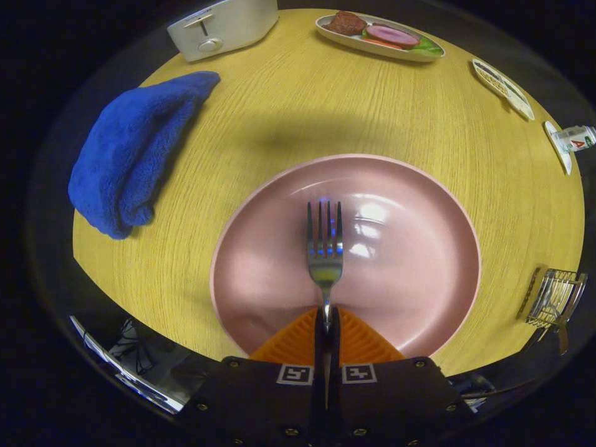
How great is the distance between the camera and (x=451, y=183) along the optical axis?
0.472ft

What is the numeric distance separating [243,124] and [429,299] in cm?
24.5

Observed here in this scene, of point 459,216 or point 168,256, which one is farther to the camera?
point 168,256

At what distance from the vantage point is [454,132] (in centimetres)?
14.3

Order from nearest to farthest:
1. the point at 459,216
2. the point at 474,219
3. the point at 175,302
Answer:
the point at 459,216
the point at 474,219
the point at 175,302

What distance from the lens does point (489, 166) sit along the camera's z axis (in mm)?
136

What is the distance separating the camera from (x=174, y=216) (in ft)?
0.538

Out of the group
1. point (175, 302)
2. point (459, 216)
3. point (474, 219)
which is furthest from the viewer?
point (175, 302)

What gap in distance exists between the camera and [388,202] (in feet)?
0.448

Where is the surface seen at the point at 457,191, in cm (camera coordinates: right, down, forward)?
(14.8, -3.7, 14.3)

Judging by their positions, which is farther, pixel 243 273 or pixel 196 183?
pixel 196 183

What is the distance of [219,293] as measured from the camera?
12.4 cm

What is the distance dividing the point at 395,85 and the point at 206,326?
35.1 cm

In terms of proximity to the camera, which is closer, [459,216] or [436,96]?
[459,216]

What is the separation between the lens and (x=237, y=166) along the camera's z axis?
0.161m

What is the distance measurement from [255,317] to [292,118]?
0.195 meters

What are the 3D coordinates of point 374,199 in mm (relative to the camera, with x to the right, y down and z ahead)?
(55, -20, 137)

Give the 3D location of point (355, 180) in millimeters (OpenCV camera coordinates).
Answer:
(40, -35, 135)

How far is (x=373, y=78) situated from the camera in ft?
0.502

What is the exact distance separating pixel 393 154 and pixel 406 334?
0.184 metres

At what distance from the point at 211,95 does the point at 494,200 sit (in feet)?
1.129

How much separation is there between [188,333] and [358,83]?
1.152 ft

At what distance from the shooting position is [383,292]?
0.137 m
